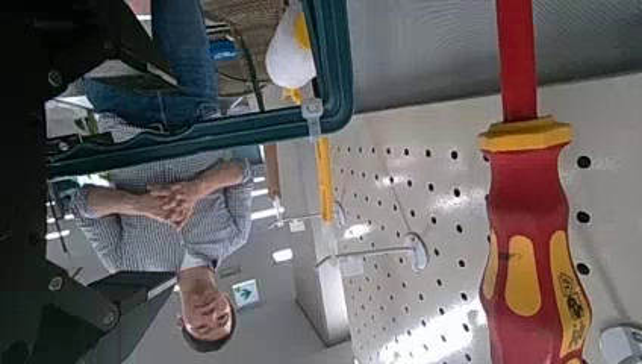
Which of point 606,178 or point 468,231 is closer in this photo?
point 606,178

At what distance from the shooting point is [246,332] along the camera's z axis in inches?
117.37

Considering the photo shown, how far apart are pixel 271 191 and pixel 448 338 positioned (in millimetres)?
265

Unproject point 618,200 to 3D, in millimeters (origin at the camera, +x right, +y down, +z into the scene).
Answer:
(138, 7, 153)

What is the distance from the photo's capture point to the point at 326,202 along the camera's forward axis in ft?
0.879

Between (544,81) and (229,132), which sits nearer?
(229,132)

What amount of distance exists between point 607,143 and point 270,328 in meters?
3.192

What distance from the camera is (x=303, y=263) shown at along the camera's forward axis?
2900mm

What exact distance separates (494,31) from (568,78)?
6.3 cm

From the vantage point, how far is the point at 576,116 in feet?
0.534

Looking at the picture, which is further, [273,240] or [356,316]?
[273,240]

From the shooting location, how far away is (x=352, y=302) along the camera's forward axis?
508 millimetres

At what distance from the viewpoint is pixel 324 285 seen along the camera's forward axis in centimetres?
256.0

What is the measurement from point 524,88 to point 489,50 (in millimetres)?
155

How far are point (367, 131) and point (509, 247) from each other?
0.258 meters

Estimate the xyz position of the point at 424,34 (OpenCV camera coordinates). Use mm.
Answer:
(89, -133, 285)

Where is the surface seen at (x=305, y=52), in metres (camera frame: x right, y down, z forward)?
(-0.011, -0.084, 0.207)

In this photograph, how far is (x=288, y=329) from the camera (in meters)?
2.955

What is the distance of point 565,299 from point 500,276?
19mm

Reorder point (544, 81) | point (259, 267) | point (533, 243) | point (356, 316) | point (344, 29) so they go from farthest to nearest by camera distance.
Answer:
point (259, 267), point (356, 316), point (544, 81), point (344, 29), point (533, 243)

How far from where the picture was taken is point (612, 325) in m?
0.166

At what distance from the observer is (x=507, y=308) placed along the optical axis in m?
0.108

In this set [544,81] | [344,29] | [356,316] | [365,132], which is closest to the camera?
[344,29]
